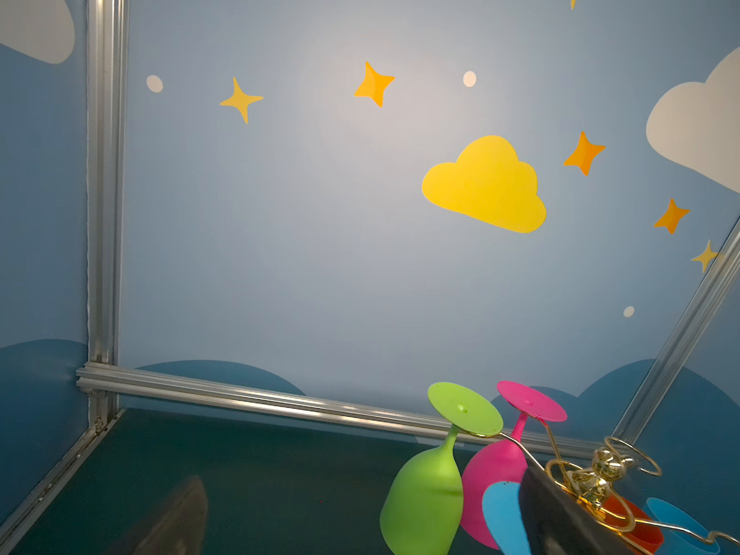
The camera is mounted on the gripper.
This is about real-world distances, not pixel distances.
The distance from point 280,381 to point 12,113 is 49.1 centimetres.
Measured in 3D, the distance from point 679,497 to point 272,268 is 98.4 centimetres.
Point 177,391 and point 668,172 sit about 97.2 centimetres from each other.
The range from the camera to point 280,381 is 59.5 centimetres.
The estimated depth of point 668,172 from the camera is 62.9 centimetres.
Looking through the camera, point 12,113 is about 35.3 centimetres away.
